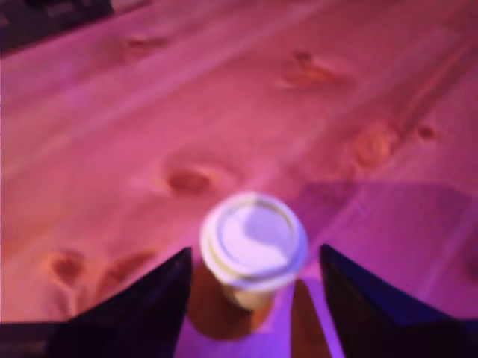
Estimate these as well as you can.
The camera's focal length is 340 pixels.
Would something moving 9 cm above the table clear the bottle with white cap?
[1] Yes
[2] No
1
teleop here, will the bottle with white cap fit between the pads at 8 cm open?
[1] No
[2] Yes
2
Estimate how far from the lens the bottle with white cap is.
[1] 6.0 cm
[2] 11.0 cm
2
